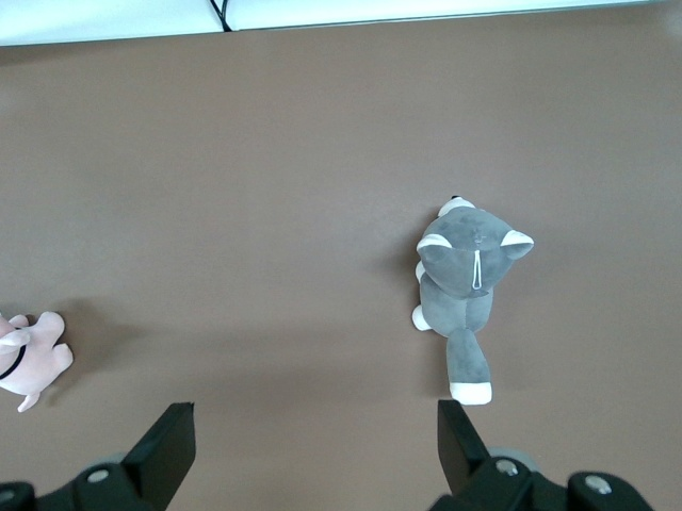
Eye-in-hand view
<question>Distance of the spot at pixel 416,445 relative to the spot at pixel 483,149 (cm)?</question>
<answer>47.4 cm</answer>
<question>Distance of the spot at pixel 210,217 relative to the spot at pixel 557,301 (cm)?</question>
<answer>55.9 cm</answer>
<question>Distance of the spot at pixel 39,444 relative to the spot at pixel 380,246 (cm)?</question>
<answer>62.7 cm</answer>
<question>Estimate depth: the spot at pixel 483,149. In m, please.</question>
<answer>0.642 m</answer>
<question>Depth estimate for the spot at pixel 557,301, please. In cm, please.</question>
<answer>63.7 cm</answer>
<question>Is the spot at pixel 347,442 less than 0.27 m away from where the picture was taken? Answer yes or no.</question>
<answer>no</answer>
